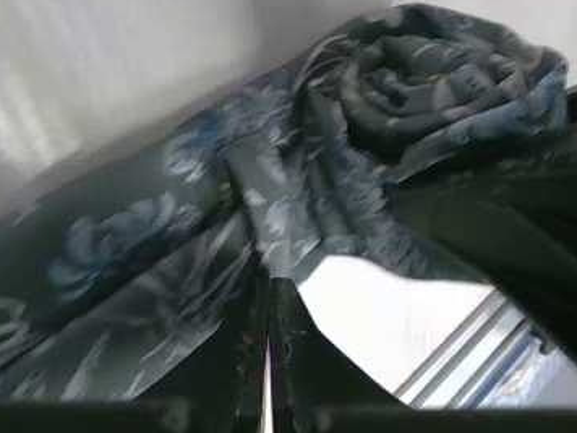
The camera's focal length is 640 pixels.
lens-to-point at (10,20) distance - 102 mm
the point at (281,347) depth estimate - 99 mm
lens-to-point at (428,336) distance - 264 mm
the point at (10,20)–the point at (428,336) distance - 211 mm
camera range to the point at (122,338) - 132 mm
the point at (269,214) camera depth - 150 mm
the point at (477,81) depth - 137 mm
